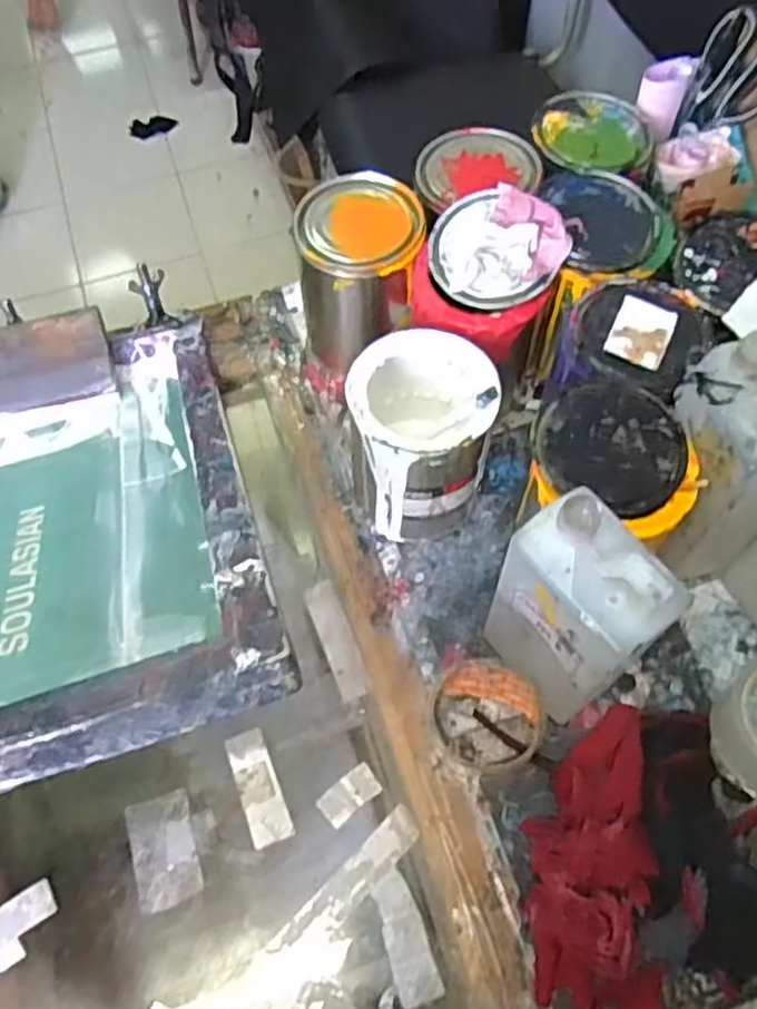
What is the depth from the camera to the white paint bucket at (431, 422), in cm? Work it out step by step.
Edge pixels: (400, 330), (400, 542)
Real span across the line of sight ≈ 17.4 cm
Span in the image = 542 - 330 = 212 px
Focal length ≈ 770 px
Depth = focal length × real span / span in the image = 770 × 17.4 / 212 = 63.2 cm
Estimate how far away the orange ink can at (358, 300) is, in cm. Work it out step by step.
Edge pixels: (318, 184), (341, 395)
Real span across the line of sight ≈ 19.3 cm
Span in the image = √((341 - 318)² + (395 - 184)²) = 212 px
Depth = focal length × real span / span in the image = 770 × 19.3 / 212 = 70.1 cm
